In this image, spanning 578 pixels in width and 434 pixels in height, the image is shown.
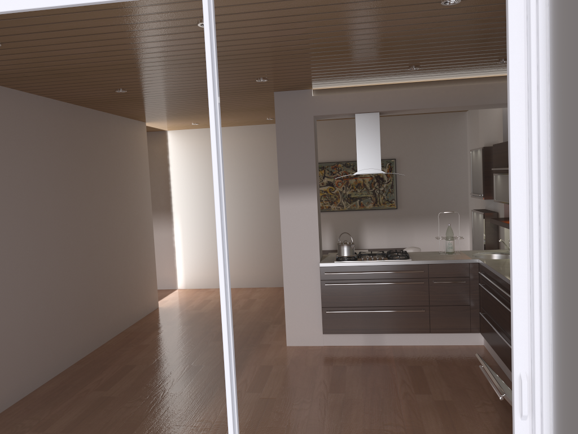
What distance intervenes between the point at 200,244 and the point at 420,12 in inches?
248

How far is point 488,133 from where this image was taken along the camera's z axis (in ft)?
19.6

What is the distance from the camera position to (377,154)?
5.19 metres

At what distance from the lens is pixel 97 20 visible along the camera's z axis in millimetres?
2720

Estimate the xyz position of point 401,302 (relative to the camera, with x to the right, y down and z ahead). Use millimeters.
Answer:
(1153, 870, 5124)

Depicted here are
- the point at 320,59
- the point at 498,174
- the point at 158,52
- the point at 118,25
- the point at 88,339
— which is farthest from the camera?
the point at 88,339

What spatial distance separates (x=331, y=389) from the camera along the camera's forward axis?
4.24 metres

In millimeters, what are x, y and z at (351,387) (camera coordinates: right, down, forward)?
(530, 1451, 4255)

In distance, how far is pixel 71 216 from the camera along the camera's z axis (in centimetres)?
524

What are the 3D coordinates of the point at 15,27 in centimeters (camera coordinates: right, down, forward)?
(-151, -105, 277)

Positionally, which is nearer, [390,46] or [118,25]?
[118,25]

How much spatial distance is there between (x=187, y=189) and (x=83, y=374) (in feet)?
13.5

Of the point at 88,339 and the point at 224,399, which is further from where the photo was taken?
the point at 88,339

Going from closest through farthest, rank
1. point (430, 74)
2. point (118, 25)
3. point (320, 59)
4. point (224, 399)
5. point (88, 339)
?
point (118, 25) → point (320, 59) → point (224, 399) → point (430, 74) → point (88, 339)

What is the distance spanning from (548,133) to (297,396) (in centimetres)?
314

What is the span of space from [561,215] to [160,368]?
4.18 meters

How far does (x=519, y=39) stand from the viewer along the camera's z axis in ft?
5.57

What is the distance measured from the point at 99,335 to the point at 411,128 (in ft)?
17.7

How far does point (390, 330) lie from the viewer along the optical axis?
5164 mm

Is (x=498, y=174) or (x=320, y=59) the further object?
(x=498, y=174)

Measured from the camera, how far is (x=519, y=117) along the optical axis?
5.63 ft

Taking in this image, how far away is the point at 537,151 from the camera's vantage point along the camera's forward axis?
169 centimetres

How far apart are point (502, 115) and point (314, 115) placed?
2.06 metres
